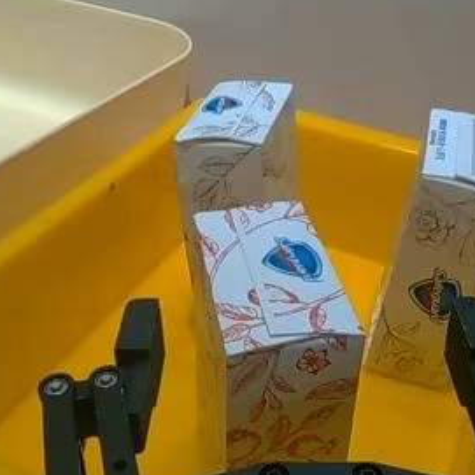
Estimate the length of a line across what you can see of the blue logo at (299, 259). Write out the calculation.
True size ≈ 1.5 cm
Opposite edges: (270, 252), (321, 265)
Apparent size = √((321 - 270)² + (265 - 252)²) = 53 px
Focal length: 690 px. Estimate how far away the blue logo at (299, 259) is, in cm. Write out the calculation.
Depth = focal length × true size / apparent size = 690 × 1.5 / 53 = 19.5 cm
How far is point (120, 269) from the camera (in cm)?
31.2
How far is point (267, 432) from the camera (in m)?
0.18
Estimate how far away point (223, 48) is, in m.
0.44
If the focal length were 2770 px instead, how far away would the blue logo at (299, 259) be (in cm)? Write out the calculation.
Depth = focal length × true size / apparent size = 2770 × 1.5 / 53 = 78.4 cm
